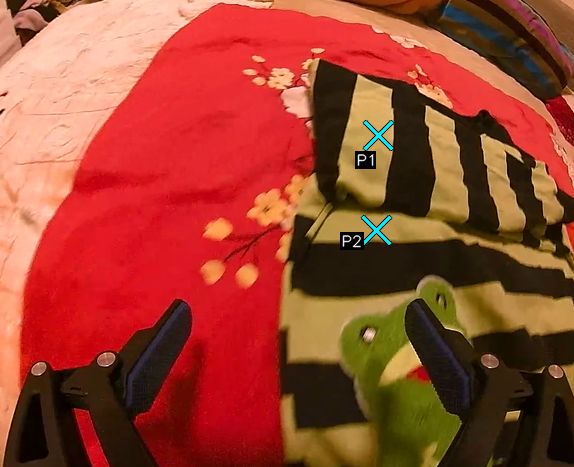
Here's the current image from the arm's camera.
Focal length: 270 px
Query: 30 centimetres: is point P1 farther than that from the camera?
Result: No
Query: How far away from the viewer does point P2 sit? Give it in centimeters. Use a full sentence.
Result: Point P2 has a depth from the camera of 19.7 centimetres.
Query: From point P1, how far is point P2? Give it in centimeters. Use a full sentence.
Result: As the crow flies, point P1 to point P2 is 8.2 centimetres.
